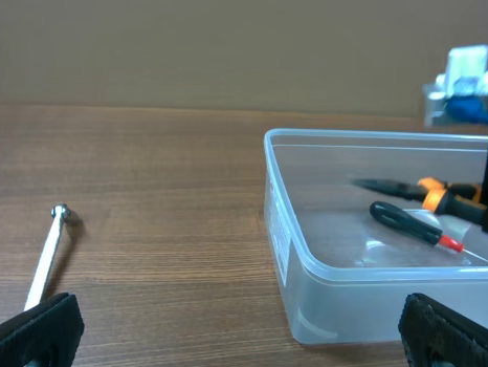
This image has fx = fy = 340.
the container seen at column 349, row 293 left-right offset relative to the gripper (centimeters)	right by 7
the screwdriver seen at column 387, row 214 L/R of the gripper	right
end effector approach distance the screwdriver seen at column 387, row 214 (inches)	10
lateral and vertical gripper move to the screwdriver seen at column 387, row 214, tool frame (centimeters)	right by 16 / down by 12
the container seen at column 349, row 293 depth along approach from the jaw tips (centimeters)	9
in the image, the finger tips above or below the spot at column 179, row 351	above
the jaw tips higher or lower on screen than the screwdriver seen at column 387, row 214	lower
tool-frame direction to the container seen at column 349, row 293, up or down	down
